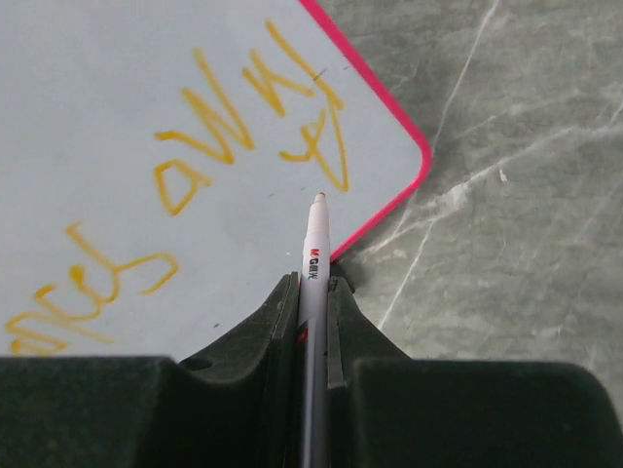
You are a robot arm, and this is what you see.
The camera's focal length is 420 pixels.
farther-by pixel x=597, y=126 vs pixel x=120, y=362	214 millimeters
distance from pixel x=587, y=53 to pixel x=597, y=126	47 millimeters
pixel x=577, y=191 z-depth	253 millimeters
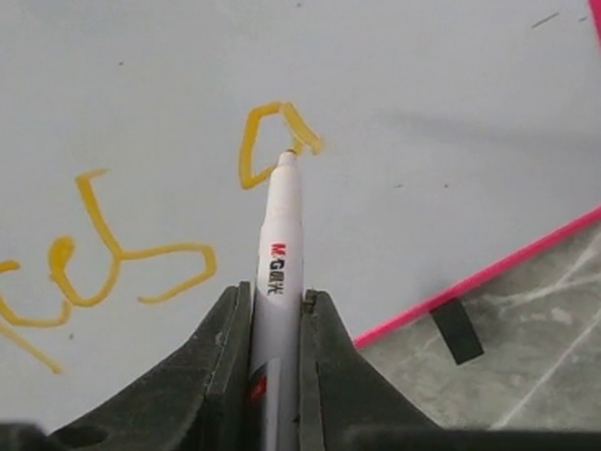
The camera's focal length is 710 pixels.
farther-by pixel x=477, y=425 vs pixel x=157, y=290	57 millimeters
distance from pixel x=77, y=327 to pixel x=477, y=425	183 millimeters
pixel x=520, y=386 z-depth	309 millimeters
